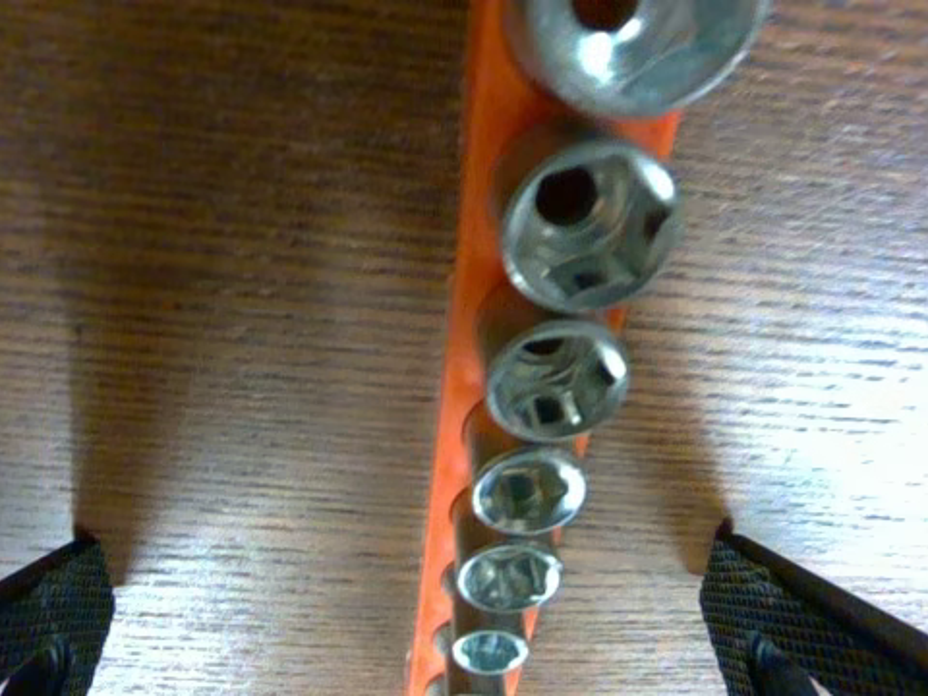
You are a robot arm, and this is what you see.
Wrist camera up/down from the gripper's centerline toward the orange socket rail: Up.
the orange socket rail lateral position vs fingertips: 0.4 inches right.
